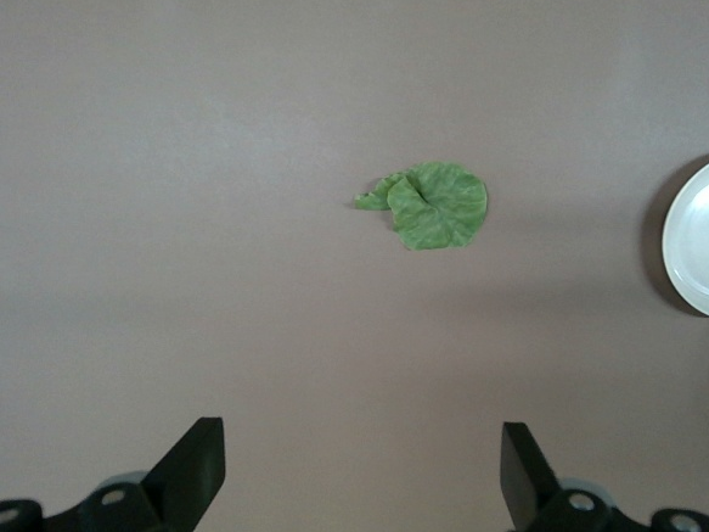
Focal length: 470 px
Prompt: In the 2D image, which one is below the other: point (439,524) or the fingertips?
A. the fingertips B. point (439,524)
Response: B

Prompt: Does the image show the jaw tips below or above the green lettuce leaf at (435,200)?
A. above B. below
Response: B

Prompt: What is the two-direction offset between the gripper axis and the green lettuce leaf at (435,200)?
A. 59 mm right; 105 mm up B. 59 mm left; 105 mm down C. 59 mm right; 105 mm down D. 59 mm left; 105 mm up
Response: A

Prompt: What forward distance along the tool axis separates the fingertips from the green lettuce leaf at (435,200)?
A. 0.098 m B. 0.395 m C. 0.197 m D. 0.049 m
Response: B

